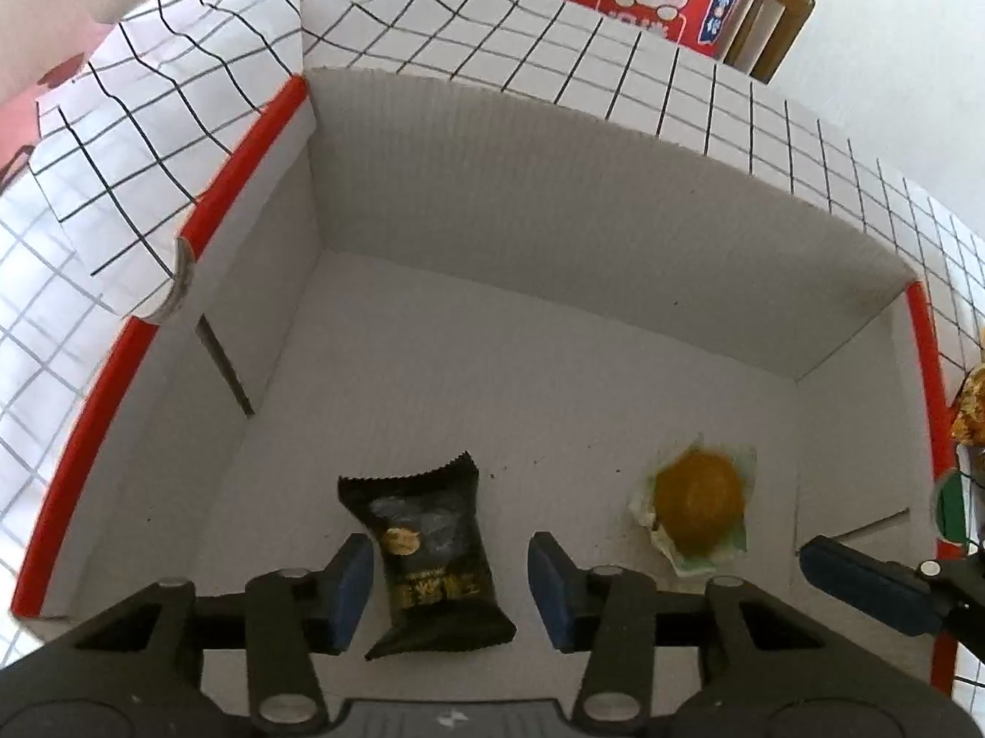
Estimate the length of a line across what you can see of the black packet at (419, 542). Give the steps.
Physical size ≈ 6.4 cm
Edges: (406, 477), (442, 650)
Size in the image = √((442 − 406)² + (650 − 477)²) = 177 px
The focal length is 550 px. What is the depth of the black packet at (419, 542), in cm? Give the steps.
Distance from the camera = focal length × physical size / size in the image = 550 × 6.4 / 177 = 19.9 cm
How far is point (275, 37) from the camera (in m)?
0.320
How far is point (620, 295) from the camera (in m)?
0.250
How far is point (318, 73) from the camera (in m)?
0.178
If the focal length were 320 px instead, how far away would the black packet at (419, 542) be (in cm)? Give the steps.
Distance from the camera = focal length × physical size / size in the image = 320 × 6.4 / 177 = 11.6 cm
